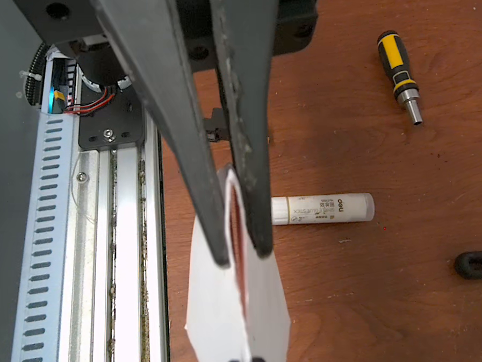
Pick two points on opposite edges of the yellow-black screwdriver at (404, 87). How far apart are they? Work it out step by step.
Physical size ~ 11.3 cm
Edge pixels: (386, 32), (416, 124)
Size in pixels = sqrt((416 - 386)**2 + (124 - 32)**2) = 97 px
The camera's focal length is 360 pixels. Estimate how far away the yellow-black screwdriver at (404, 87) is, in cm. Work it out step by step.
Distance from the camera = focal length * physical size / size in pixels = 360 * 11.3 / 97 = 41.9 cm
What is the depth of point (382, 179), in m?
0.382
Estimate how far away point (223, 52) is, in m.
0.084
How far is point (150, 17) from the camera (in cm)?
8.0
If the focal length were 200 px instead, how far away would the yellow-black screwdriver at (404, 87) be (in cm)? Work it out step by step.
Distance from the camera = focal length * physical size / size in pixels = 200 * 11.3 / 97 = 23.3 cm
